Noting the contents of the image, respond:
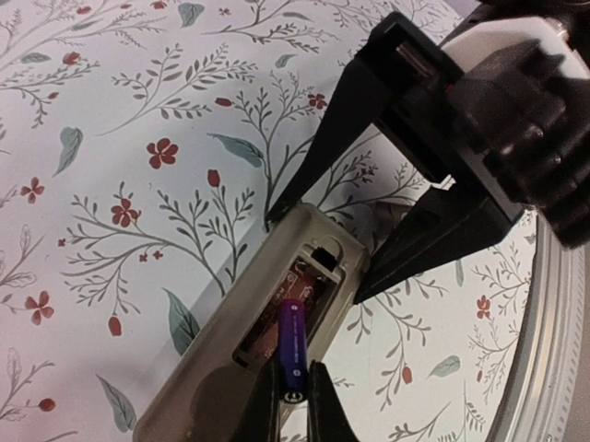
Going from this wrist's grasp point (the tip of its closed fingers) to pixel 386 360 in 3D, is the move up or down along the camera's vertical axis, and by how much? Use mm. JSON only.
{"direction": "down", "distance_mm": 24}

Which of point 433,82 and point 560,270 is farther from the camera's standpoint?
point 560,270

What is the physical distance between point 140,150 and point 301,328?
4.38 inches

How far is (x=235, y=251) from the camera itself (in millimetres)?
142

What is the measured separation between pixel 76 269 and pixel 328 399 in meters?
0.11

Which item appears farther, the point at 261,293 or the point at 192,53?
the point at 192,53

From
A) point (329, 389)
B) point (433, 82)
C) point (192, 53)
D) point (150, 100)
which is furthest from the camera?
point (192, 53)

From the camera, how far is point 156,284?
12.3 centimetres

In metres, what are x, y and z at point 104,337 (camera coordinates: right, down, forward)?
(-0.077, 0.050, 0.107)

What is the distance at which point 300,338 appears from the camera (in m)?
0.10

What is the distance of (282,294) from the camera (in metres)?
0.13

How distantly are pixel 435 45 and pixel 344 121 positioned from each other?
1.90 inches

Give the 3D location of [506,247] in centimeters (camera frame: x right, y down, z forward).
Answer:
(18.2, 2.6, 22.4)

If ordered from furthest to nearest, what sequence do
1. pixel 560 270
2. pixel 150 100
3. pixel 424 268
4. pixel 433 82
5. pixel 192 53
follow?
1. pixel 560 270
2. pixel 192 53
3. pixel 150 100
4. pixel 424 268
5. pixel 433 82

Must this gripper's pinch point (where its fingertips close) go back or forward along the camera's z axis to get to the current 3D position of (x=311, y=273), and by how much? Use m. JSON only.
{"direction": "forward", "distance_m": 0.040}

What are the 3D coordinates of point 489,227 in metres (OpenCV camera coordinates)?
(0.080, 0.004, 0.111)

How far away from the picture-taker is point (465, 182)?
119 mm

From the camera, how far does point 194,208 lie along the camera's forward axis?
0.14 meters

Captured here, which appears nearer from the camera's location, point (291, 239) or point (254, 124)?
point (291, 239)

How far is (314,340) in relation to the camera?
0.393ft

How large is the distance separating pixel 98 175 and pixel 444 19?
481 millimetres

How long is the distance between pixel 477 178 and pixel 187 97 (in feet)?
0.49

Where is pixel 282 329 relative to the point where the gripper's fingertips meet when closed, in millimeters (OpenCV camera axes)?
(-4, -13, 11)

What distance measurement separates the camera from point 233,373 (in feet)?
0.34

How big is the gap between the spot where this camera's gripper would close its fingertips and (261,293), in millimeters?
36

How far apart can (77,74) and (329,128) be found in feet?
0.48

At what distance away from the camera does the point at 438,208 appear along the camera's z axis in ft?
0.45
